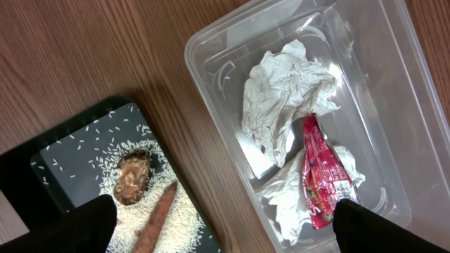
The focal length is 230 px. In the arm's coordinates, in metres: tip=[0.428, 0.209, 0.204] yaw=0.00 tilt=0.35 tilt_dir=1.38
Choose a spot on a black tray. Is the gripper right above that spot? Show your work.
Black tray: pixel (41, 201)
Going straight down, the gripper lands at: (214, 134)
Offset right in the picture ≈ -0.226 m
Offset up in the picture ≈ -0.089 m
Picture right, in the arm's axes = (cos(yaw), sin(yaw)) = (cos(0.00), sin(0.00)) = (1.000, 0.000)
Picture up, in the arm's axes = (-sin(yaw), cos(yaw)) = (0.000, 1.000)
Move = offset right × picture right + offset up × picture up = -0.226 × (1.000, 0.000) + (-0.089) × (0.000, 1.000) = (-0.226, -0.089) m
Target = tip + move = (0.428, 0.209) + (-0.226, -0.089) = (0.202, 0.120) m
Length of the move = √((-0.226)² + (-0.089)²) = 0.243 m
Lined up (within 0.02 m)? 0.243 ≥ 0.02, so no
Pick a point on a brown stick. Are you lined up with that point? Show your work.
Brown stick: pixel (162, 209)
Going straight down, the gripper lands at: (214, 134)
Offset right in the picture ≈ -0.066 m
Offset up in the picture ≈ -0.096 m
Picture right, in the arm's axes = (cos(yaw), sin(yaw)) = (cos(0.00), sin(0.00)) = (1.000, 0.000)
Picture up, in the arm's axes = (-sin(yaw), cos(yaw)) = (0.000, 1.000)
Move = offset right × picture right + offset up × picture up = -0.066 × (1.000, 0.000) + (-0.096) × (0.000, 1.000) = (-0.066, -0.096) m
Target = tip + move = (0.428, 0.209) + (-0.066, -0.096) = (0.362, 0.113) m
Length of the move = √((-0.066)² + (-0.096)²) = 0.116 m
Lined up (within 0.02 m)? 0.116 ≥ 0.02, so no
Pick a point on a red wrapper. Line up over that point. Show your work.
Red wrapper: pixel (328, 187)
Going straight down, the gripper lands at: (214, 134)
Offset right in the picture ≈ 0.137 m
Offset up in the picture ≈ -0.057 m
Picture right, in the arm's axes = (cos(yaw), sin(yaw)) = (cos(0.00), sin(0.00)) = (1.000, 0.000)
Picture up, in the arm's axes = (-sin(yaw), cos(yaw)) = (0.000, 1.000)
Move = offset right × picture right + offset up × picture up = 0.137 × (1.000, 0.000) + (-0.057) × (0.000, 1.000) = (0.137, -0.057) m
Target = tip + move = (0.428, 0.209) + (0.137, -0.057) = (0.565, 0.152) m
Length of the move = √(0.137² + (-0.057)²) = 0.148 m
Lined up before the move (within 0.02 m)? 0.148 ≥ 0.02, so no
